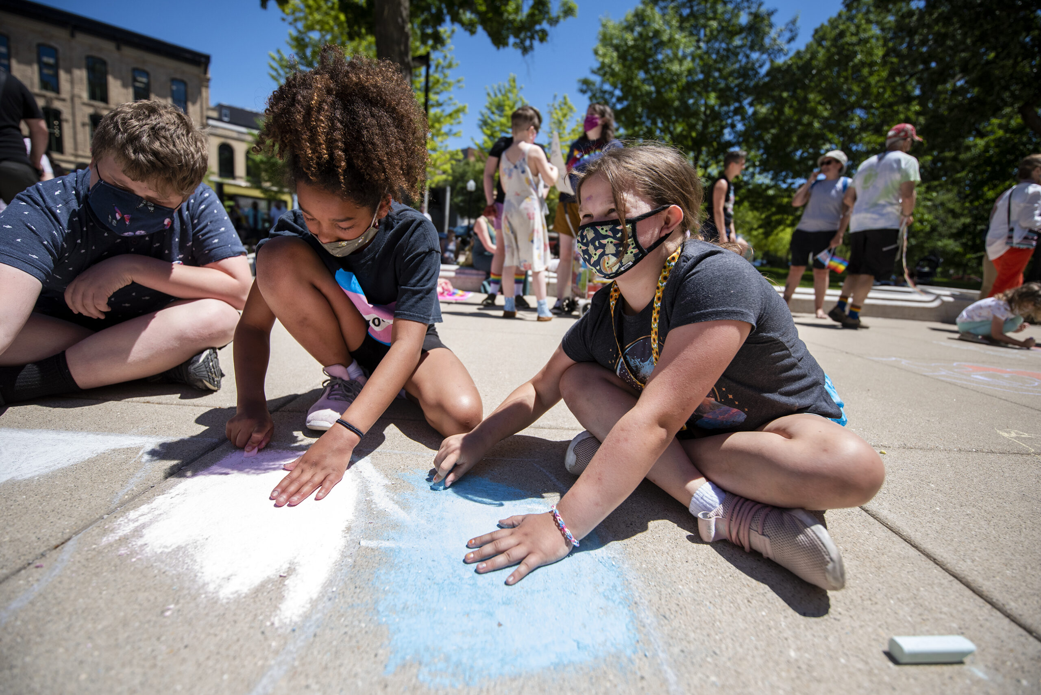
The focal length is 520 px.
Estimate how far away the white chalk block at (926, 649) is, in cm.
99.0
